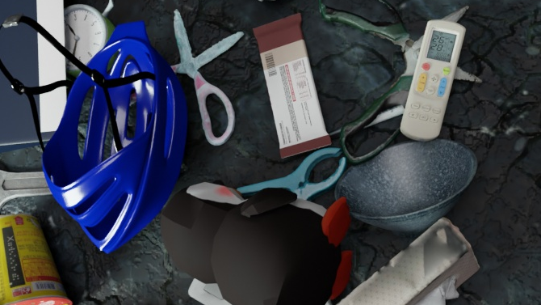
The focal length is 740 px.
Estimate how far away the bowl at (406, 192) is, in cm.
73.0
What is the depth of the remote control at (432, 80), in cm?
74.2
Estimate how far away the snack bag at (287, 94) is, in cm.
80.3
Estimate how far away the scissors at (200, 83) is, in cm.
84.7
